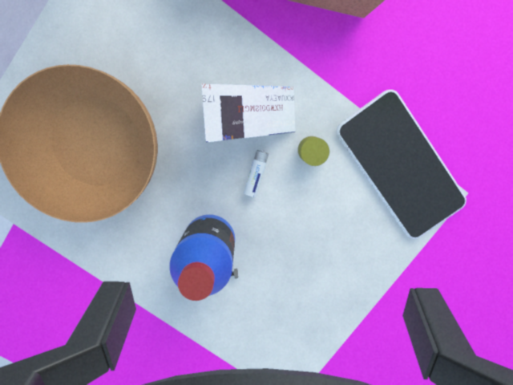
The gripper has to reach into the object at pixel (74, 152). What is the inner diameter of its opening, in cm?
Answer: 14.9 centimeters.
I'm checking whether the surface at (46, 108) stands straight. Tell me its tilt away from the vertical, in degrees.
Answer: 45°.
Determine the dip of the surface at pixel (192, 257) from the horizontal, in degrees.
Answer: 57°.
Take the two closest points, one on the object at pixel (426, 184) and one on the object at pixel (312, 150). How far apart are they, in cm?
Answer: 1.7 centimeters.
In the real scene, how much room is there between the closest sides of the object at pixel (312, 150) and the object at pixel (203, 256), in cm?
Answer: 10.9 centimeters.
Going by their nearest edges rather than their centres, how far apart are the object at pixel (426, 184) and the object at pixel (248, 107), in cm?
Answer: 4.5 centimeters.
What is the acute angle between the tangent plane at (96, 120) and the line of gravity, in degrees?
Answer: 90°.
